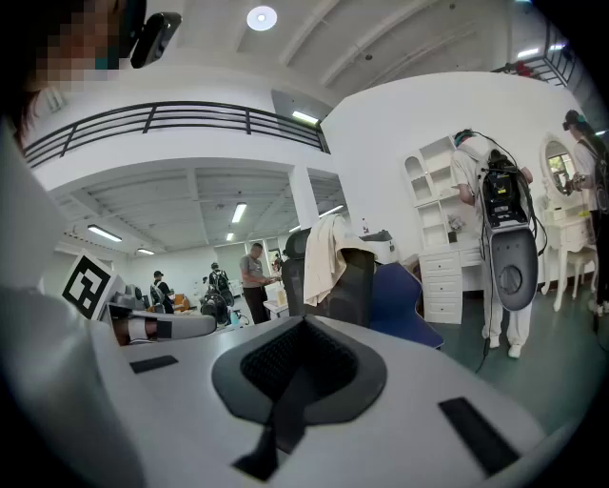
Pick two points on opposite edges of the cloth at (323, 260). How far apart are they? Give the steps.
Real size ≈ 22.3 cm
Edges: (307, 242), (339, 277)
Size in the image = √((339 − 307)² + (277 − 242)²) = 47 px
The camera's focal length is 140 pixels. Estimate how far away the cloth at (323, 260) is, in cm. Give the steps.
Distance from the camera = focal length × real size / size in the image = 140 × 22.3 / 47 = 66.4 cm
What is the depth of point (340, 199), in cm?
447.0
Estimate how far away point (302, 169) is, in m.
2.122
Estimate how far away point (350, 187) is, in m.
2.435
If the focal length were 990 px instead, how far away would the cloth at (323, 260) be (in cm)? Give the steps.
Distance from the camera = focal length × real size / size in the image = 990 × 22.3 / 47 = 469.7 cm
